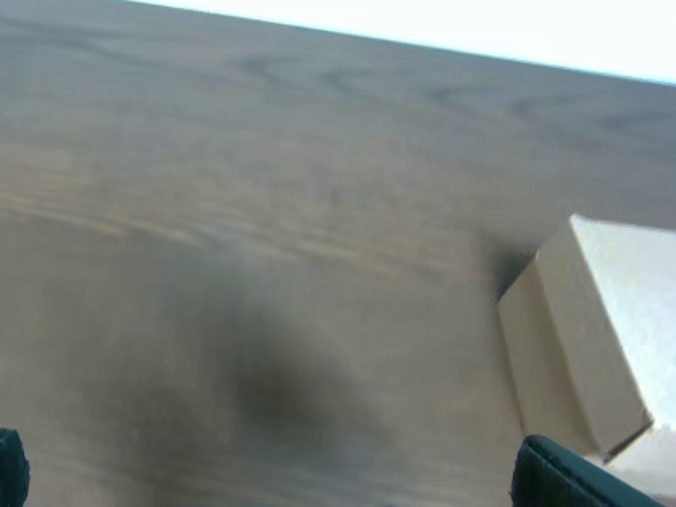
Operator: Suppose you drive the end effector forward by 3 inches. Would you still come up short of the box at x=639, y=305? Write 1 for yes and 0 for no.
Robot: 1
Operator: left or right of the gripper, the box at x=639, y=305?
Robot: The answer is right.
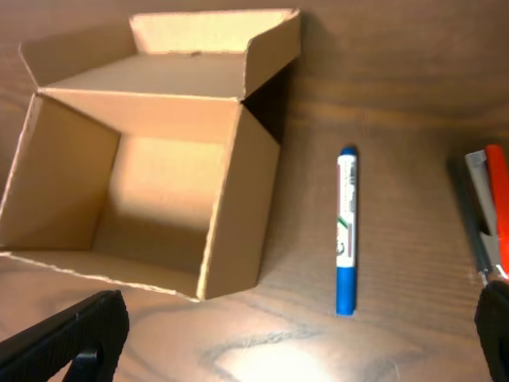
Operator: Suppose you drive the end effector forward by 12 inches. Would you still come up short of the blue-capped marker at x=347, y=221? Write 1 for yes and 0 for no.
Robot: 0
Operator: left or right of the gripper, the stapler at x=492, y=231?
Robot: The answer is right.
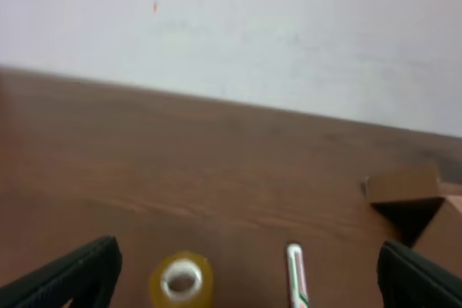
Operator: Suppose you drive the end effector forward by 8.7 inches. Would you still come up short of the yellow tape roll at x=180, y=278? Write 1 for yes and 0 for no.
Robot: 0
Operator: left or right of the gripper, the yellow tape roll at x=180, y=278?
Robot: The answer is left.
